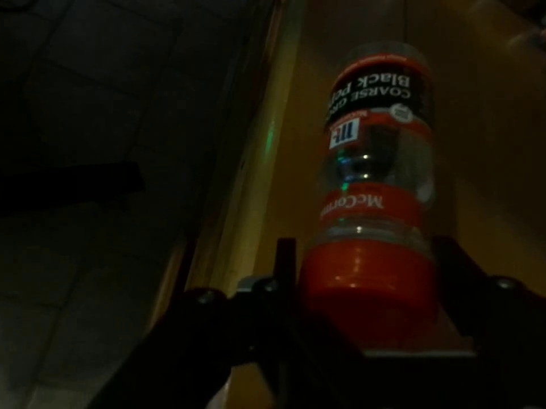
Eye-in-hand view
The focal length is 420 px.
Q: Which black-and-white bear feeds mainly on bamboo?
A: The giant panda
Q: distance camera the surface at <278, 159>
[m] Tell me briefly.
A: Along the camera's viewing axis, the surface at <278, 159> is 0.220 m out.
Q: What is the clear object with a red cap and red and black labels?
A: A bottle of black pepper
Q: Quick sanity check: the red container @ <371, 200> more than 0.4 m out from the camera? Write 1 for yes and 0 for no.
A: 0
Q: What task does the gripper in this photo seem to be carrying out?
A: It seems to be picking up or putting down a pepper bottle on a wooden surface.
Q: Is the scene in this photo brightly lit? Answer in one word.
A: No
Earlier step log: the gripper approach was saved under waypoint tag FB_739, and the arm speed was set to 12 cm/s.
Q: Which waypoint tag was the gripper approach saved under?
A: FB_739
